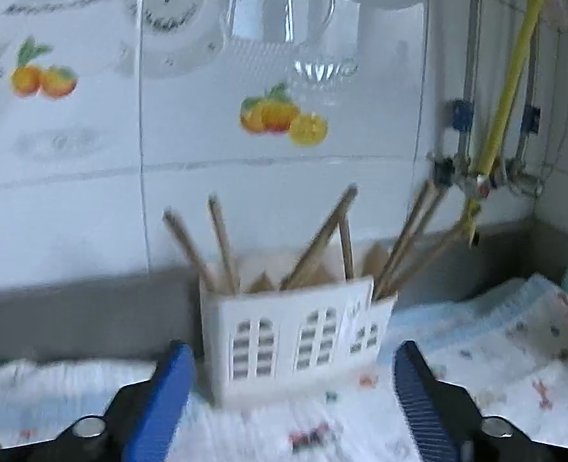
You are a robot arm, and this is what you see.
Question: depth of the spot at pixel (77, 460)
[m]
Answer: It's 0.061 metres away.

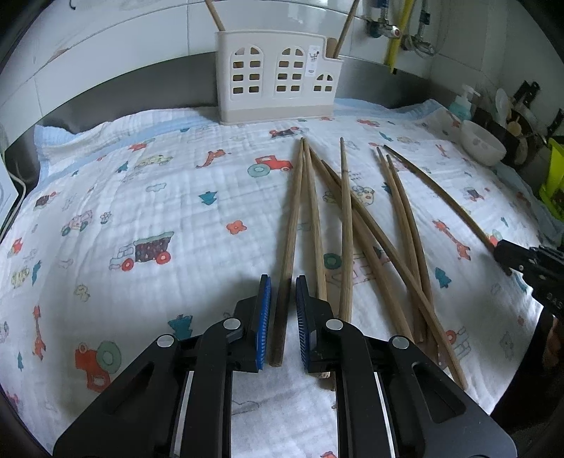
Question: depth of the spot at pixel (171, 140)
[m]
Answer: It's 0.253 metres away.

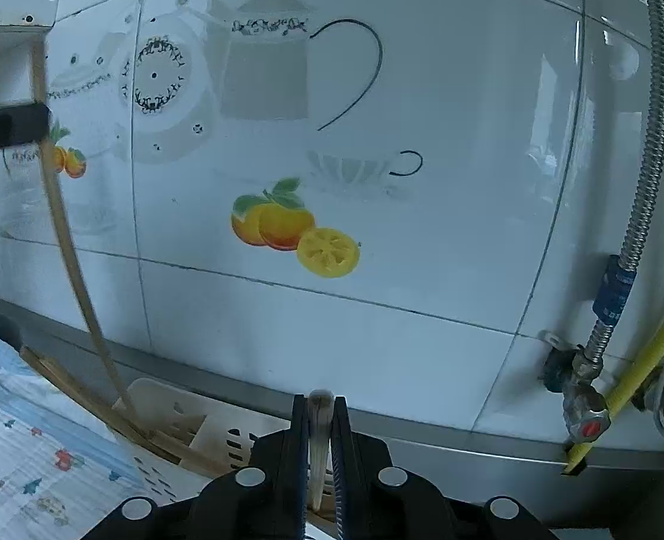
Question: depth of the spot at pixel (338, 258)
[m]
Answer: It's 0.266 metres away.

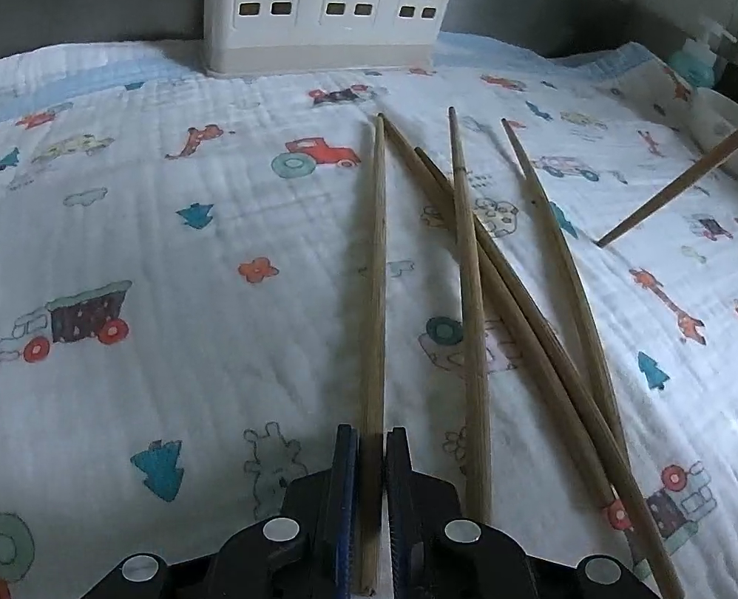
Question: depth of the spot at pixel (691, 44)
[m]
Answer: It's 0.403 metres away.

